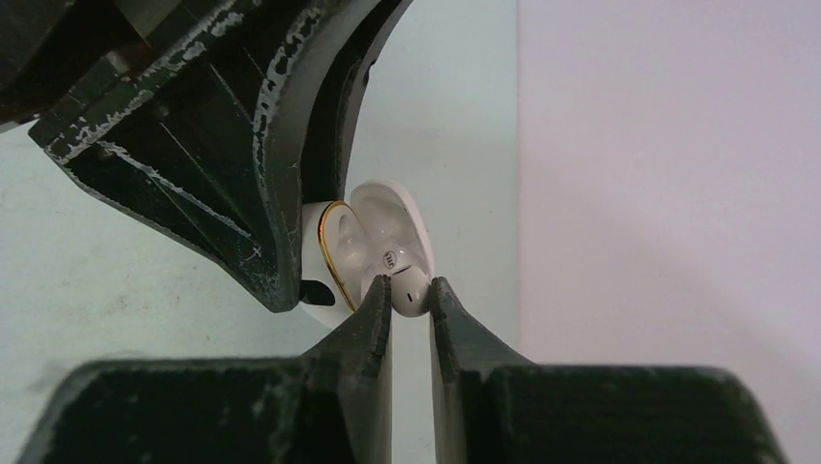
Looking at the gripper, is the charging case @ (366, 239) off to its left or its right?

left

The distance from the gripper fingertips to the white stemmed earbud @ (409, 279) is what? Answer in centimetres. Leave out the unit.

1.0

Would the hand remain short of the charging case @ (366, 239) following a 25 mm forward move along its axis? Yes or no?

no

